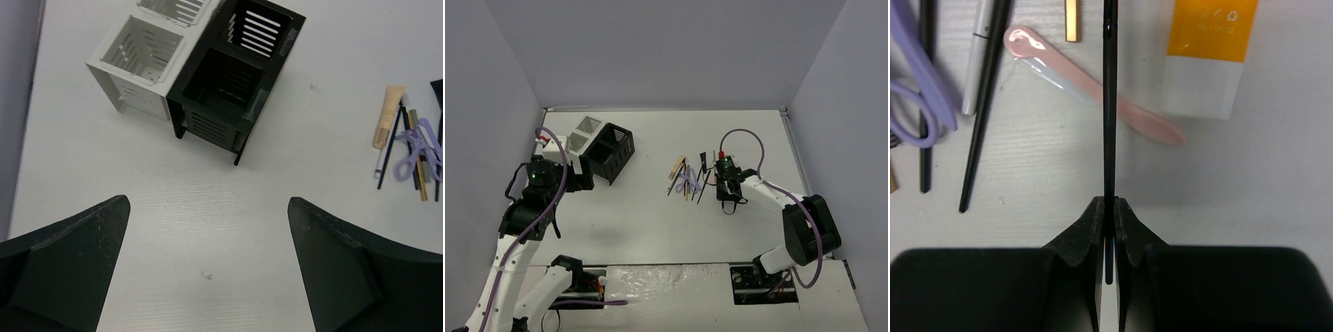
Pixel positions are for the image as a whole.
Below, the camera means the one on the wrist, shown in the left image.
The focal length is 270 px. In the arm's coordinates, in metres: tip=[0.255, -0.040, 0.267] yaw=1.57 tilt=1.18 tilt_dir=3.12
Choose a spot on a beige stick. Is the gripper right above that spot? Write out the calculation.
Beige stick: at (387, 114)
Spot straight below the gripper: (206, 232)
Offset right in the picture ≈ 0.294 m
Offset up in the picture ≈ 0.190 m
Picture right, in the arm's axes = (cos(yaw), sin(yaw)) = (cos(1.57), sin(1.57)) = (0.001, 1.000)
Picture up, in the arm's axes = (-sin(yaw), cos(yaw)) = (-1.000, 0.001)
Move = offset right × picture right + offset up × picture up = 0.294 × (0.001, 1.000) + 0.190 × (-1.000, 0.001) = (-0.190, 0.294) m
Target = tip + move = (0.255, -0.040) + (-0.190, 0.294) = (0.065, 0.254) m
Length of the move = √((-0.190)² + 0.294²) = 0.350 m
Lined up (within 0.02 m)? 0.350 ≥ 0.02, so no
